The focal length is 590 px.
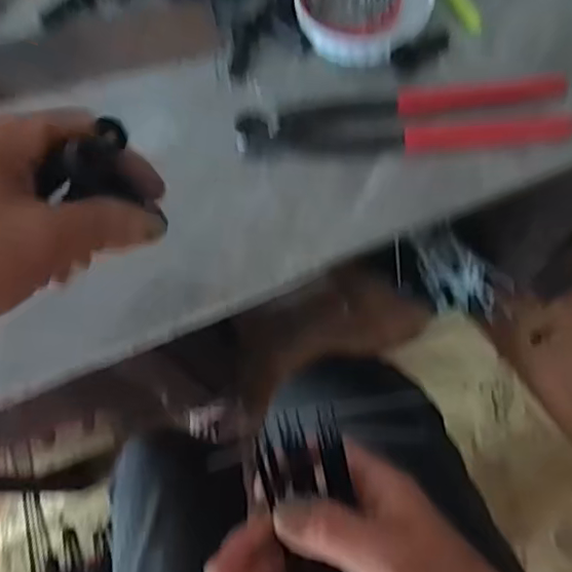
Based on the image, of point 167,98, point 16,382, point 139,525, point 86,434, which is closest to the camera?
point 16,382

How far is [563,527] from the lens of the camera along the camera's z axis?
96.6cm

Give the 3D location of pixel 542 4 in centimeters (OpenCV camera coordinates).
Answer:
(16.8, -18.4, 38.2)

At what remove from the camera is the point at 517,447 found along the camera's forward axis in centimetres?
100.8

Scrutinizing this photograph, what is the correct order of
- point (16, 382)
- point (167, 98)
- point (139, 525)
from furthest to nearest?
point (139, 525), point (167, 98), point (16, 382)

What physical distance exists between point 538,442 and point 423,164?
80.7cm

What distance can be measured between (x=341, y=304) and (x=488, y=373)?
11.73 inches

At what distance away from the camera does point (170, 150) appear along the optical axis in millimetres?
369

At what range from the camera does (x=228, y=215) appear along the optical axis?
35.6 centimetres

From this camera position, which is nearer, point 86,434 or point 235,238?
point 235,238

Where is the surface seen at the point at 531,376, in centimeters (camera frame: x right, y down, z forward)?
(46.5, 17.1, 110.8)

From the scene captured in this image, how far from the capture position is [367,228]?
0.346 metres

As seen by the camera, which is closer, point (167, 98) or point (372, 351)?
point (167, 98)

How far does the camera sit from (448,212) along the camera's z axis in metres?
0.350

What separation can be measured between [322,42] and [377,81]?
0.043 m

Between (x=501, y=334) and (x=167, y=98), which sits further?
(x=501, y=334)

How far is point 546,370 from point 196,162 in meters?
0.943

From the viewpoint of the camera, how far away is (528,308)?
42.81 inches

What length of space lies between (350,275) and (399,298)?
0.341 feet

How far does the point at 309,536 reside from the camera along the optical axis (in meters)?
0.256

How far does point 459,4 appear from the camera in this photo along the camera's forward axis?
0.386m

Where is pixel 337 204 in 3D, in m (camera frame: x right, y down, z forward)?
(0.031, -0.048, 0.351)

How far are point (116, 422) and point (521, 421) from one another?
2.336 ft
